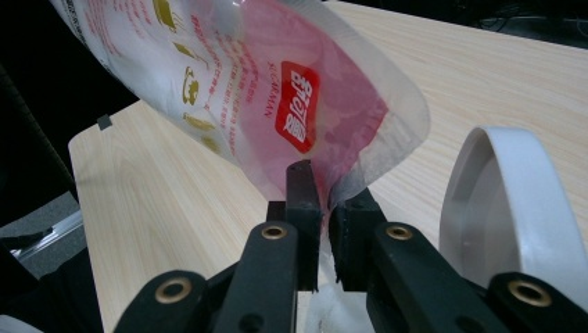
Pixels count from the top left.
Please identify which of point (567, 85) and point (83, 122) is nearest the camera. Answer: Point (567, 85) sits closer.
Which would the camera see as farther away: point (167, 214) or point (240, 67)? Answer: Looks like point (167, 214).
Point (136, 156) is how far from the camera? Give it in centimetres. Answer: It's roughly 43.2 centimetres from the lens.
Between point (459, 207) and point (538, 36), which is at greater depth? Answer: Point (538, 36) is further.
